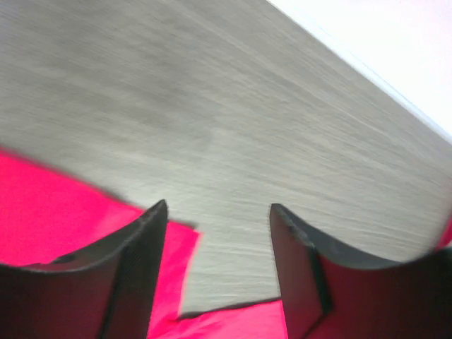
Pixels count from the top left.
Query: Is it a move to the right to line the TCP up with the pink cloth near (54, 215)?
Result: No
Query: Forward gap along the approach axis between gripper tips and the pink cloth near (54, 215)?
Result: 0.6 inches
